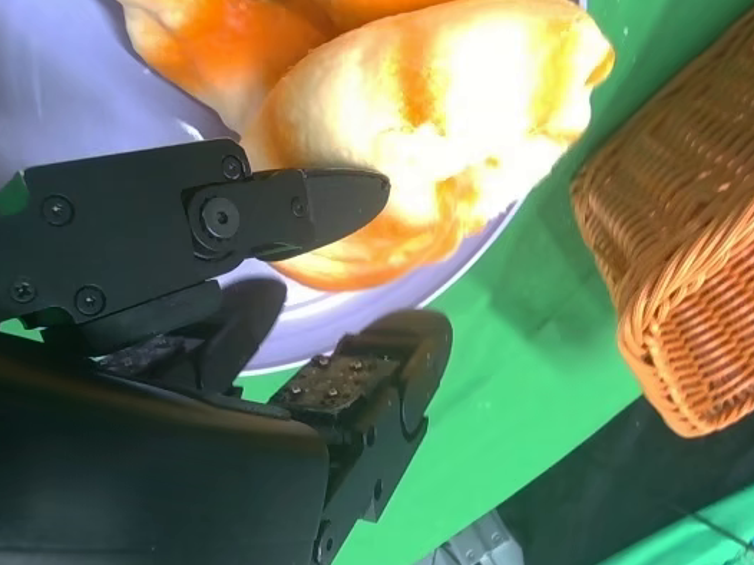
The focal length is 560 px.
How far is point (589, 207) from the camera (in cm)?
23.8
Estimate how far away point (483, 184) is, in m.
0.133
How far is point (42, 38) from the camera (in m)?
0.137
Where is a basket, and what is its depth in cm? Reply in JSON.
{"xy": [683, 200], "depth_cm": 19.1}
